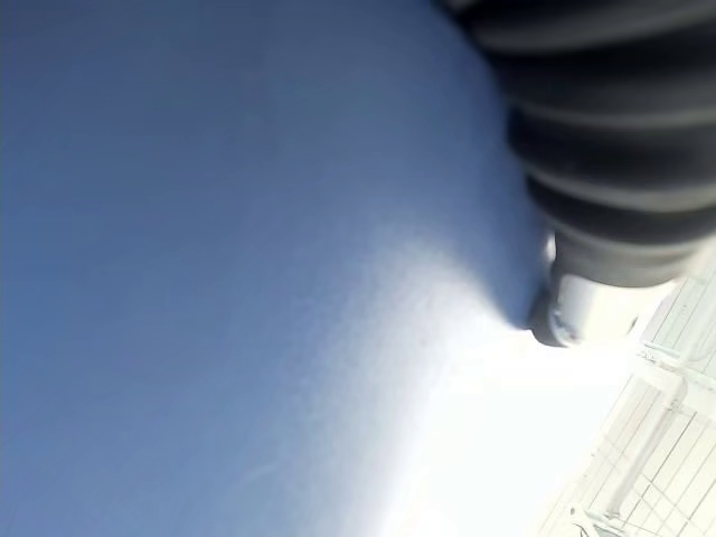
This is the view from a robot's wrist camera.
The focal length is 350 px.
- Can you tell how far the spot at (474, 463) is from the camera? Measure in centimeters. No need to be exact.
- 15 cm
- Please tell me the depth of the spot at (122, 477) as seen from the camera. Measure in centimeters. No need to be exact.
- 9 cm
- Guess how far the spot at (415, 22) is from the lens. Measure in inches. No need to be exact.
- 3 in
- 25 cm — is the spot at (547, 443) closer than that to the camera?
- Yes
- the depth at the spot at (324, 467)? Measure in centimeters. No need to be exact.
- 14 cm
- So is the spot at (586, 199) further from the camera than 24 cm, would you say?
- No
